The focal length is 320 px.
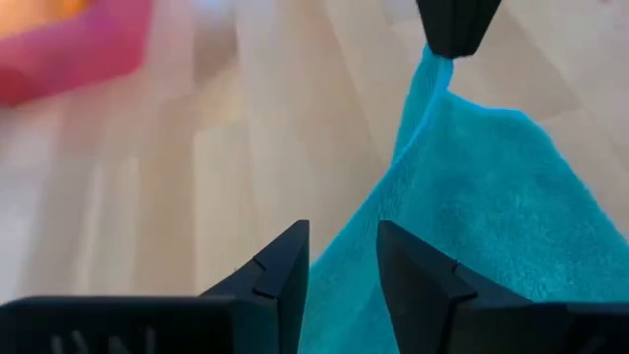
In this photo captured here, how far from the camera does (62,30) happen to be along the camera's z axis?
0.29m

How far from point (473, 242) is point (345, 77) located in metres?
0.16

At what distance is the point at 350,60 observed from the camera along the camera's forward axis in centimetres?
27.4

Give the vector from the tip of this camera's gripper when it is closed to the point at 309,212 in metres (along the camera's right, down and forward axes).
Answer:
(-0.016, 0.003, 0.108)

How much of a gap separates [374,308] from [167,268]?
0.14 metres

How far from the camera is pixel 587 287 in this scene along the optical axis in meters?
0.16

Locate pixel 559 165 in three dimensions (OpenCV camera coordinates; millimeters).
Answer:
(148, -9, 193)

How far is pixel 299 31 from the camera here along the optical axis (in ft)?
1.00

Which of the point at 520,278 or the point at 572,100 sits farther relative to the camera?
the point at 572,100

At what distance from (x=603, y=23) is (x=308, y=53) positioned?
9.08 inches

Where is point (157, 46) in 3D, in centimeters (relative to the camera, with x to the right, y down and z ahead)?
(-17.3, -14.6, 34.3)

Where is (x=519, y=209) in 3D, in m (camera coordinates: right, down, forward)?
(0.120, 0.017, 0.187)

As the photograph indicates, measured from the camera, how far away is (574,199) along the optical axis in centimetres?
18.3

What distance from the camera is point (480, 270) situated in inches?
6.94

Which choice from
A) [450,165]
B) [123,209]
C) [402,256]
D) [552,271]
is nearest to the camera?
[402,256]

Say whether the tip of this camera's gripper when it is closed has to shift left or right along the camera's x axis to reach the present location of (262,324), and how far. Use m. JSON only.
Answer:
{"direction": "left", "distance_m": 0.018}

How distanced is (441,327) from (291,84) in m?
0.24

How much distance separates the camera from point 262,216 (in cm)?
22.3

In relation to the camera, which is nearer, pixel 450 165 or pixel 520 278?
pixel 520 278

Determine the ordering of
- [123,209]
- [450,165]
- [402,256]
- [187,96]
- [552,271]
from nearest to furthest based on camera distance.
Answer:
[402,256], [552,271], [450,165], [123,209], [187,96]

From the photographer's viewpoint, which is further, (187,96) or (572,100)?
(187,96)

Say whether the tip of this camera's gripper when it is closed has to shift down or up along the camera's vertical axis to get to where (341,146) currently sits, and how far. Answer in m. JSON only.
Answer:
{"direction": "up", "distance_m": 0.045}

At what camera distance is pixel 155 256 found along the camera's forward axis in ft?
0.74

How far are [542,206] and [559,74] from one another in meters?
0.11

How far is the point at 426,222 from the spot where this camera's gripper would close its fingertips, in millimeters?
101

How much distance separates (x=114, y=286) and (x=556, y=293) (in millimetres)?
274

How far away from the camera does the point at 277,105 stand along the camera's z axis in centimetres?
26.7
